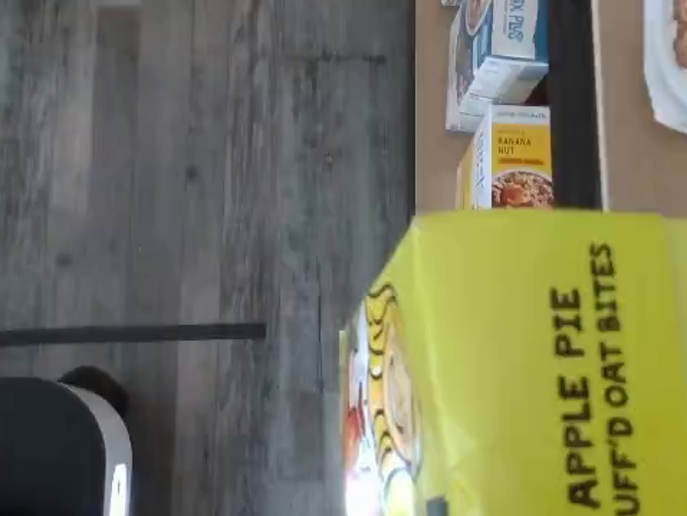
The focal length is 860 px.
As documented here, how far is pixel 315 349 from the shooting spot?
40.58 inches

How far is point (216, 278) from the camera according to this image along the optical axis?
1046mm

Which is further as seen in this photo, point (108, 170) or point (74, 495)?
point (108, 170)

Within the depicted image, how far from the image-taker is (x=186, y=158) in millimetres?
1079

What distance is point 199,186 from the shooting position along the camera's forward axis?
1.071m

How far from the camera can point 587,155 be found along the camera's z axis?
1.111ft

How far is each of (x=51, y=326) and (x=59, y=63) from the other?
1.112 ft

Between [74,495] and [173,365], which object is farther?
[173,365]

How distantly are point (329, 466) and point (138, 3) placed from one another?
0.636 m

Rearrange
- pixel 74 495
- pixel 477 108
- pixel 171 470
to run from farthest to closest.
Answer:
pixel 171 470
pixel 477 108
pixel 74 495

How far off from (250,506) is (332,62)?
0.555m

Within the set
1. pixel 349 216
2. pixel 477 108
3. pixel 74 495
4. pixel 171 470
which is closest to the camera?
pixel 74 495

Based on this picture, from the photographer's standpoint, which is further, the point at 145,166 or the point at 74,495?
the point at 145,166

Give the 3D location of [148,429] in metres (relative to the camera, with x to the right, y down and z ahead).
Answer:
(-0.226, 0.198, 1.005)

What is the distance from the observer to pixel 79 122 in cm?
108.6

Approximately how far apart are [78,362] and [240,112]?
1.197 ft

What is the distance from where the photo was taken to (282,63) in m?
1.109

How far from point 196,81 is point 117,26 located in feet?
0.423

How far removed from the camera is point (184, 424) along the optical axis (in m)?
1.008

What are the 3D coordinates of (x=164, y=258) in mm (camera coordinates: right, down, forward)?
(-218, 0, 1050)

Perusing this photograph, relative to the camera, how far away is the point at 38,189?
3.498ft

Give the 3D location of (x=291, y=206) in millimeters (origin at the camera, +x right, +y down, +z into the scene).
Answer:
(-65, -64, 1068)
